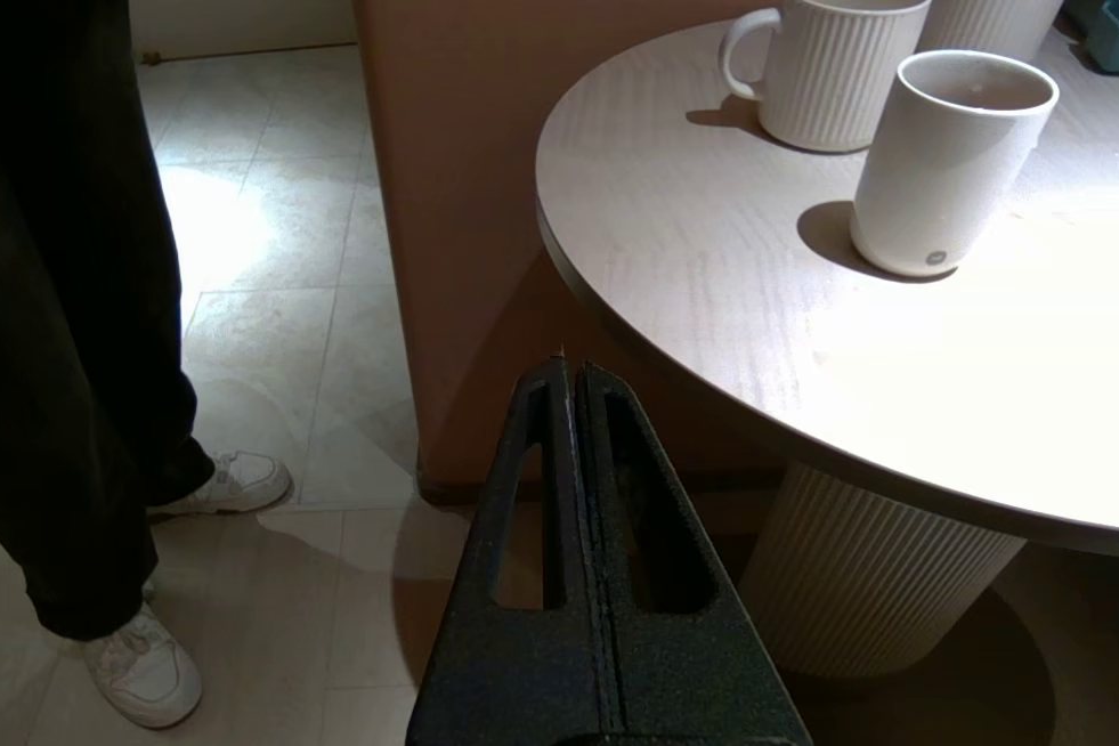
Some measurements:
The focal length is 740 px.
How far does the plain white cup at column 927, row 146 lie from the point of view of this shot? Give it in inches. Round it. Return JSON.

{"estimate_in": 15}

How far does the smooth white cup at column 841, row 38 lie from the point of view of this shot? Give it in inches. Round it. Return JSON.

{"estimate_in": 18}

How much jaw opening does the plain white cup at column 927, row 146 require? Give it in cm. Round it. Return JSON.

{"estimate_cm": 7}

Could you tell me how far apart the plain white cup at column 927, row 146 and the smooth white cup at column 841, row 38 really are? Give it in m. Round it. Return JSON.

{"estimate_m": 0.14}

